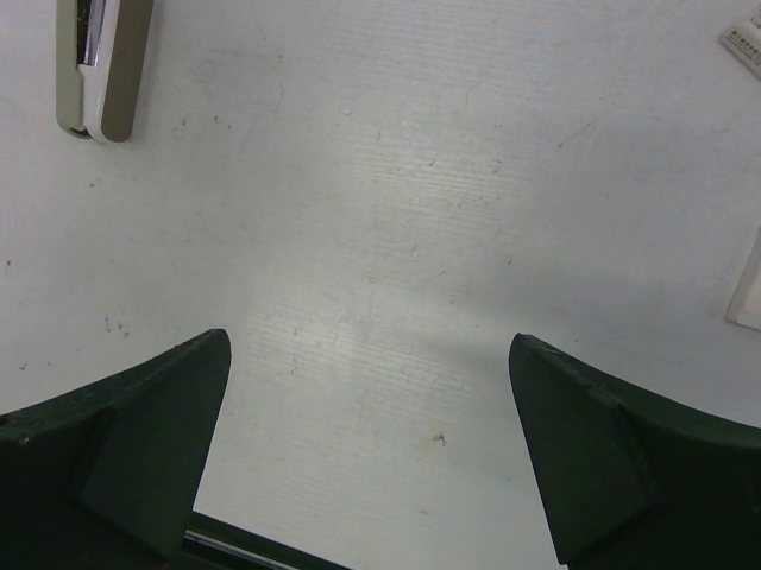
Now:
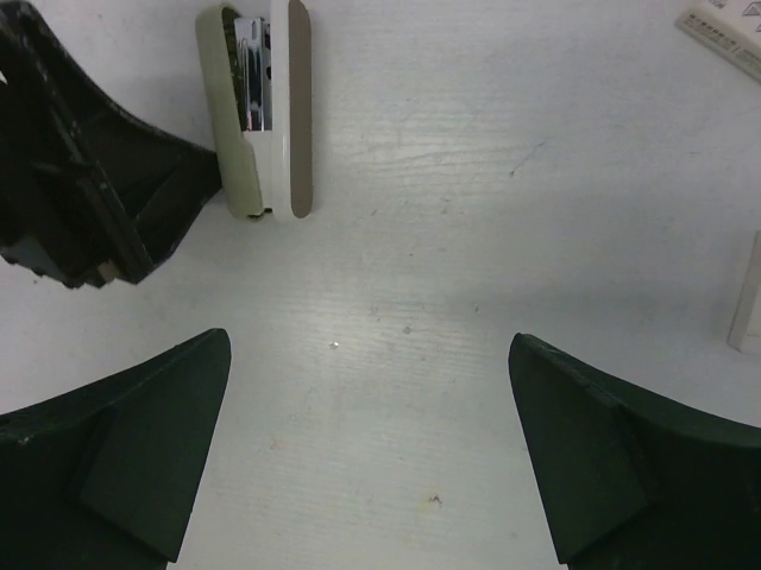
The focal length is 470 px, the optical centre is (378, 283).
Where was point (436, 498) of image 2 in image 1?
[441, 437]
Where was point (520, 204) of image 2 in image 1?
[562, 174]
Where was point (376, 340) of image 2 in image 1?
[412, 280]
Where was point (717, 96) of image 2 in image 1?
[743, 105]
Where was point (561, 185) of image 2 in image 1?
[601, 162]
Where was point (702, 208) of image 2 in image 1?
[717, 198]
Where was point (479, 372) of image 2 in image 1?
[502, 320]
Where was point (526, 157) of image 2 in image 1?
[574, 134]
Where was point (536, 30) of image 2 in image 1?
[600, 28]
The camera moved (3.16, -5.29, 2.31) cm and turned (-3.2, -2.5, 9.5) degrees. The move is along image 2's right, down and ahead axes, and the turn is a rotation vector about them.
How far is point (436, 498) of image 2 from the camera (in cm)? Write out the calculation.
Match in image 1: (441, 437)
Lens distortion: small
Corrected for the turn = (441, 437) rotated by (3.2, 2.5, -9.5) degrees = (483, 396)
Shift in y = 396 - 498 = -102 px
Pixels from centre = 396 - 283 = 113 px
Depth = (focal length · move down - pixels from centre · move ahead) / shift = (470 · (-5.29) - 113 · 2.31) / (-102) = (-2486.3 - 261.03) / (-102) = -2747.33 / (-102) = 26.9 cm
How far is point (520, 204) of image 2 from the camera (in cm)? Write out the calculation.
Match in image 1: (562, 174)
Lens distortion: small
Corrected for the turn = (562, 174) rotated by (3.2, 2.5, -9.5) degrees = (566, 112)
Shift in y = 112 - 204 = -92 px
Pixels from centre = 112 - 283 = -171 px
Depth = (focal length · move down - pixels from centre · move ahead) / shift = (470 · (-5.29) - (-171) · 2.31) / (-92) = (-2486.3 - (-395.01)) / (-92) = -2091.29 / (-92) = 22.7 cm
